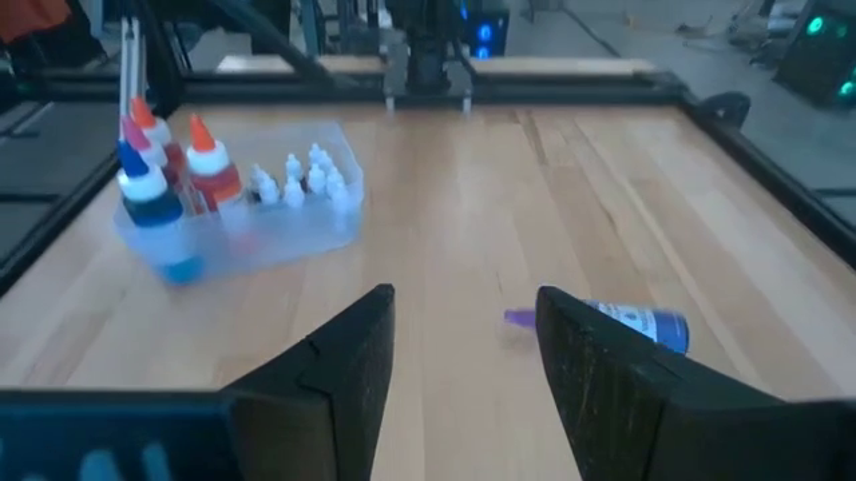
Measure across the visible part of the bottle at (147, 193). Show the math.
Physical size ≈ 11.4 cm
Endpoints: (125, 141), (185, 283)
Size in pixels = √((185 - 125)² + (283 - 141)²) = 154 px
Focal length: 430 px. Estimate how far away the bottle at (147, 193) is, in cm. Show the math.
Distance from the camera = focal length · physical size / size in pixels = 430 · 11.4 / 154 = 31.8 cm
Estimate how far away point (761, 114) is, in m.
2.561
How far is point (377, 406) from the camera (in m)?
0.089
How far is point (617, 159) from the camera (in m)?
0.508
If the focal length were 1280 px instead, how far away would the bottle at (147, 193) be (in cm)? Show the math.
Distance from the camera = focal length · physical size / size in pixels = 1280 · 11.4 / 154 = 94.8 cm
